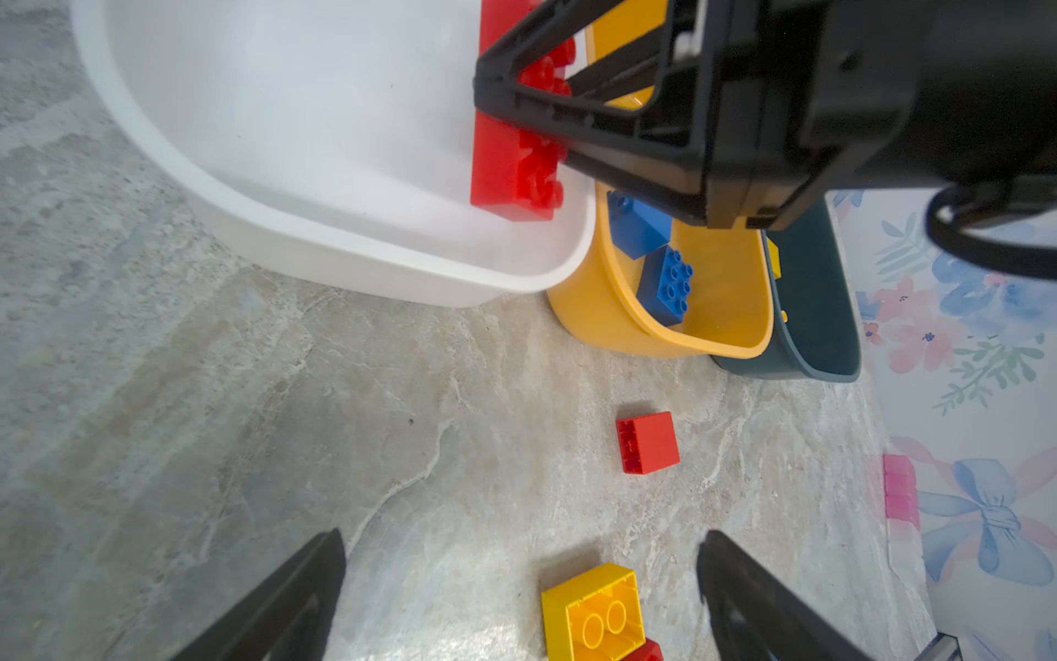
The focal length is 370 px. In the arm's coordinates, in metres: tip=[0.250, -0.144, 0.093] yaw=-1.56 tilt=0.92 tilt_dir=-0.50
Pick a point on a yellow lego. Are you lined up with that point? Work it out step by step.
Yellow lego: at (595, 612)
Where the gripper would land, going straight down: (413, 516)
Gap right in the image ≈ 0.086 m
Gap up in the image ≈ -0.044 m
Image right, in the arm's axes = (cos(yaw), sin(yaw)) = (cos(-1.56), sin(-1.56)) = (0.011, -1.000)
Image up, in the arm's axes = (-sin(yaw), cos(yaw)) = (1.000, 0.011)
Move = gap right * image right + gap up * image up = 0.086 * (0.011, -1.000) + (-0.044) * (1.000, 0.011) = (-0.043, -0.086) m
New position = tip + move = (0.250, -0.144) + (-0.043, -0.086) = (0.207, -0.230) m
Distance to move = sqrt((-0.043)^2 + (-0.086)^2) = 0.096 m
Lined up (within 0.02 m)? 0.096 >= 0.02, so no
